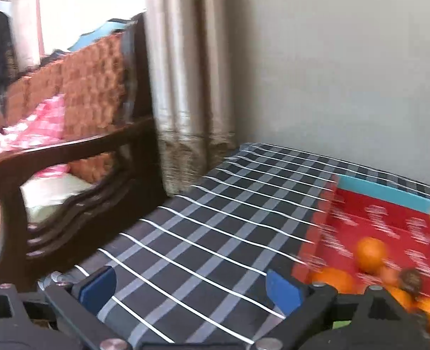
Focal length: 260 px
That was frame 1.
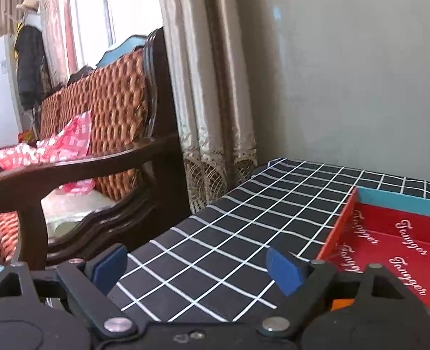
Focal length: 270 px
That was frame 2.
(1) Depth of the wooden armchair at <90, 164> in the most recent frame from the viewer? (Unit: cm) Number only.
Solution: 53.6
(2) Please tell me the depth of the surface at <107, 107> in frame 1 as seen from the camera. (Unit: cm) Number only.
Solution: 71.6
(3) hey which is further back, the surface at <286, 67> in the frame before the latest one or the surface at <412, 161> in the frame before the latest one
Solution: surface at <286, 67> in the frame before the latest one
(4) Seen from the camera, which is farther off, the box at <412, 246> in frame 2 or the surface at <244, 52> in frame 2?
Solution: surface at <244, 52> in frame 2
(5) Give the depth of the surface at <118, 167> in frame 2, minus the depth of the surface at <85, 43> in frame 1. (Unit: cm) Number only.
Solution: -23.4
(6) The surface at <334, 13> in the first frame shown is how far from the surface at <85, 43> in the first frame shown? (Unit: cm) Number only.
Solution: 83.7
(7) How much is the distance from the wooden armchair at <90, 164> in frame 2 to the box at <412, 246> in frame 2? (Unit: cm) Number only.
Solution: 59.6
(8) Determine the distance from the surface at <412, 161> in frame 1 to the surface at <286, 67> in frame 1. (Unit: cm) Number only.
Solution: 36.3
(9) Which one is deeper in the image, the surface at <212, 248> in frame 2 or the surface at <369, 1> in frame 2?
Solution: surface at <369, 1> in frame 2
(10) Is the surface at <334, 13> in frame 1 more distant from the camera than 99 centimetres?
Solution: No
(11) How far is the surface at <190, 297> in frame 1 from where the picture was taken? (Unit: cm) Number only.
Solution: 23.5
